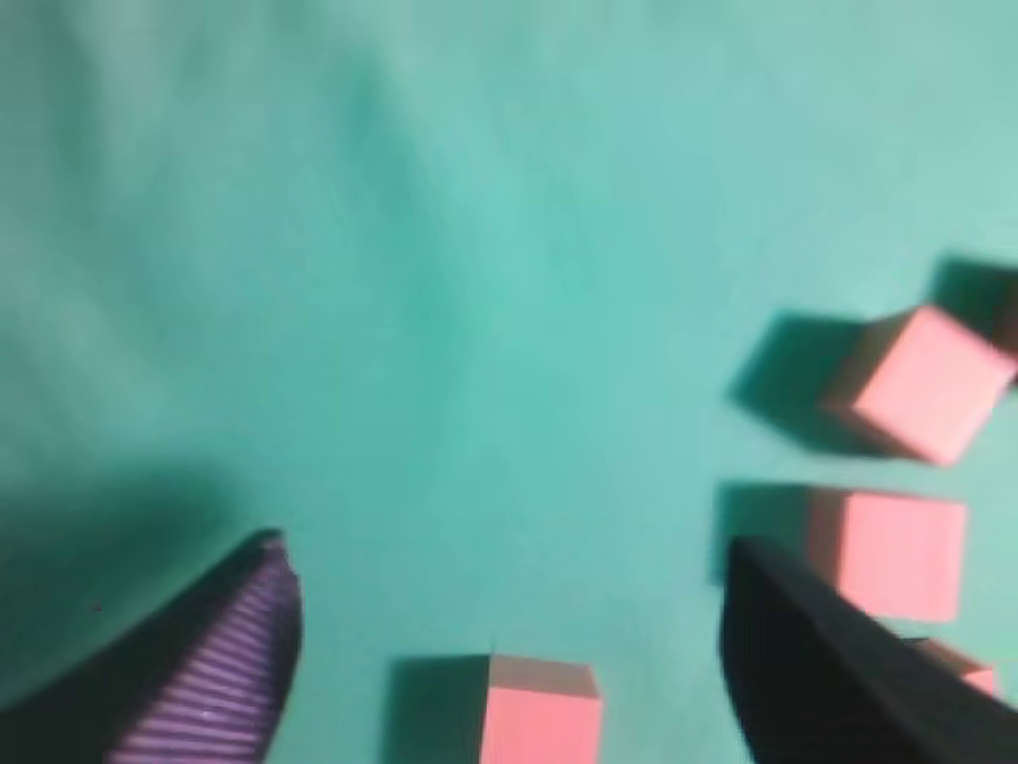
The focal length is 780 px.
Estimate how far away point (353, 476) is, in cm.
23.0
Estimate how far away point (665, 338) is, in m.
0.23
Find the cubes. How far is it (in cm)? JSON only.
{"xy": [886, 551], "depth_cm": 19.7}
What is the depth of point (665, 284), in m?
0.23
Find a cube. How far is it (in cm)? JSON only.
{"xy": [540, 710], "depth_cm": 19.9}
